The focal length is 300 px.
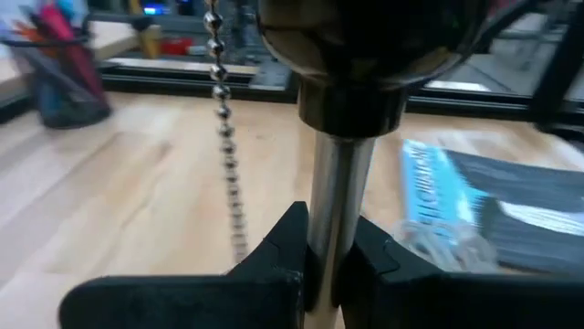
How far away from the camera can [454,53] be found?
5.2cm

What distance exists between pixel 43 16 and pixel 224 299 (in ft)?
1.289

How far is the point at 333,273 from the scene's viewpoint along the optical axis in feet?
0.245

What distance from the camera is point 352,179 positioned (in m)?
0.066

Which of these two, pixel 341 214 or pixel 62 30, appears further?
pixel 62 30

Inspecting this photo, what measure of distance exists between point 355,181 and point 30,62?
0.389 m

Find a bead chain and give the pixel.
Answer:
(225, 146)

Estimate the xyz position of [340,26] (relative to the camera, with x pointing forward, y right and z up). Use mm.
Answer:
(49, 8, 23)

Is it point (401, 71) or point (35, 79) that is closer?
point (401, 71)

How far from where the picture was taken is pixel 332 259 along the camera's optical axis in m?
0.073

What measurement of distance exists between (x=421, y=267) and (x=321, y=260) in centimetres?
2.3

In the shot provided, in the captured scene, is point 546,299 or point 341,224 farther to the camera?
point 341,224

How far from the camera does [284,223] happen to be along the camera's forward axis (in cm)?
8.5

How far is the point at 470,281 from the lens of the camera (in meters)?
0.035

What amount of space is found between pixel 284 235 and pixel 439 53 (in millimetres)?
53

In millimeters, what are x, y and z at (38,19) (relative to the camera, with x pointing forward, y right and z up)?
(294, -257, 147)

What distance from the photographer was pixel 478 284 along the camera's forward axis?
0.035m

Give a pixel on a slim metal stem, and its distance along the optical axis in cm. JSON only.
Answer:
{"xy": [336, 219], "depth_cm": 6.9}

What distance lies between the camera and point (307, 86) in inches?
2.42
